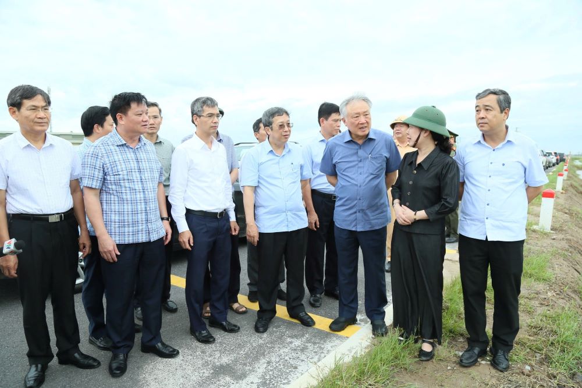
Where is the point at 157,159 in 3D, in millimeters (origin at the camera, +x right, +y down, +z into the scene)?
(-1043, -268, 3080)

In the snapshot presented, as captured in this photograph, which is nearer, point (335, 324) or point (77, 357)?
point (77, 357)

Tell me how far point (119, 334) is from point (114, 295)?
0.96ft

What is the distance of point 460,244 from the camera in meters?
3.04

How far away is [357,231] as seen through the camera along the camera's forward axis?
340 cm

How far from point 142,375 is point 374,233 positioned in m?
2.11

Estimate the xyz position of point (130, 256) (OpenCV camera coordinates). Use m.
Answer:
(-1.17, 0.45, 2.88)

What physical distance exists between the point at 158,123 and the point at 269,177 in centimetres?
136

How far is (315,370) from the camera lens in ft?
9.17

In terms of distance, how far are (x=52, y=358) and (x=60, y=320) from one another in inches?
10.7

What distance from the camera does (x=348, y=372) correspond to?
258cm

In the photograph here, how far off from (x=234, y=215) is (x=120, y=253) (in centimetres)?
109

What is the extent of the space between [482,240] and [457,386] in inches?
40.1

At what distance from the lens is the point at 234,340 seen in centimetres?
336

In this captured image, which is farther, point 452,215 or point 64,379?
point 452,215

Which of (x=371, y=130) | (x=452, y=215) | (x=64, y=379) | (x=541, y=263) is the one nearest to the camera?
(x=64, y=379)

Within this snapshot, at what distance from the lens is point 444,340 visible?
128 inches

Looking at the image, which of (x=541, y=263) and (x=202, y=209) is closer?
(x=202, y=209)

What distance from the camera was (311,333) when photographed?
3.50m

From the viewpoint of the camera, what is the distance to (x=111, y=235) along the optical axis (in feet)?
9.17

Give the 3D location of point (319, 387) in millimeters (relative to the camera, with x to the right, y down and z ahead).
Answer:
(176, 1208, 2467)

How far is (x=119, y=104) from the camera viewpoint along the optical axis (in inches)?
110

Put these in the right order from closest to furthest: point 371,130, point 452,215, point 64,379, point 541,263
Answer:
1. point 64,379
2. point 371,130
3. point 541,263
4. point 452,215
